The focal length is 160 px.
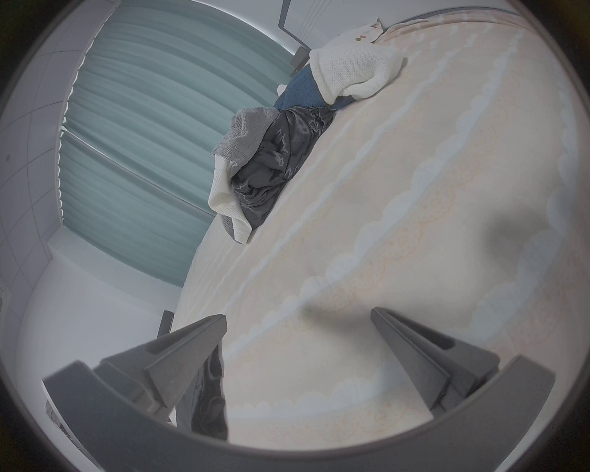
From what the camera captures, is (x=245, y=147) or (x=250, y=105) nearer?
(x=245, y=147)

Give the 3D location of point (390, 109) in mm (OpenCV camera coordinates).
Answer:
(105, -140, 130)

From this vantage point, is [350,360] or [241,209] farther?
[241,209]

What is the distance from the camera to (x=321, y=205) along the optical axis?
0.511 ft

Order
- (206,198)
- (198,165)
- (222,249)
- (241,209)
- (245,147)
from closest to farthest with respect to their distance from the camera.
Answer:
1. (245,147)
2. (241,209)
3. (222,249)
4. (198,165)
5. (206,198)

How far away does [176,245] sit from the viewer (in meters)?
1.782

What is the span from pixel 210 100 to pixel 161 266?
7.392 feet

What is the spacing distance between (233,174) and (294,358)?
0.255 m

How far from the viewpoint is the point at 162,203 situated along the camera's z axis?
4.616ft

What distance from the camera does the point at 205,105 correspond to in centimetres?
98.0

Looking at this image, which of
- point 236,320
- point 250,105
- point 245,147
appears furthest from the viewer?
point 250,105

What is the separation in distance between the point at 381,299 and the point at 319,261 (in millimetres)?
58

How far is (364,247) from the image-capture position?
0.322ft

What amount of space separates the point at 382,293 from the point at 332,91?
27.4 cm

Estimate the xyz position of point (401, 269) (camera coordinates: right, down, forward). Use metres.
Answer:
(0.056, 0.017, 0.074)

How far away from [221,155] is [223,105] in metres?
1.335

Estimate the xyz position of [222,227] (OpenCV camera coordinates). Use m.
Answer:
(-0.301, -0.036, 0.630)

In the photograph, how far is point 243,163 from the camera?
233 millimetres

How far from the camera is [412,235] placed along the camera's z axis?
7.6 centimetres

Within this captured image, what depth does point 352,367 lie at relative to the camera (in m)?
0.068

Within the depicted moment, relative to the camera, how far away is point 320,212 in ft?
0.499

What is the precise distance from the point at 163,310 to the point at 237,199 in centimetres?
274.9

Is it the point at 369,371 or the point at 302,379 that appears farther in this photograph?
the point at 302,379
